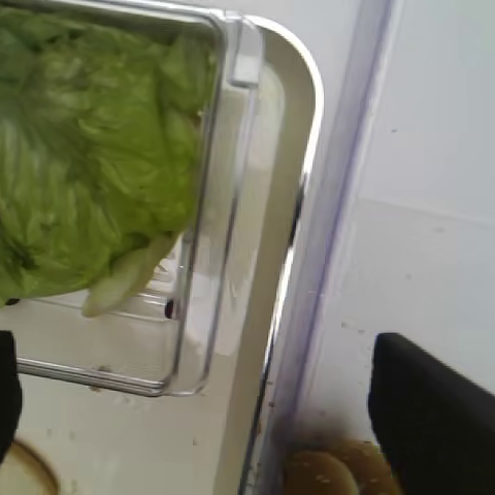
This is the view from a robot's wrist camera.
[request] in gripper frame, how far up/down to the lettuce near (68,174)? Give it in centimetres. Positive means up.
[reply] 2.3
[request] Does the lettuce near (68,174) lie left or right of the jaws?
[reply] left
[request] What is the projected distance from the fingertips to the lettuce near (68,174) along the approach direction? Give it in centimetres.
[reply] 9.1
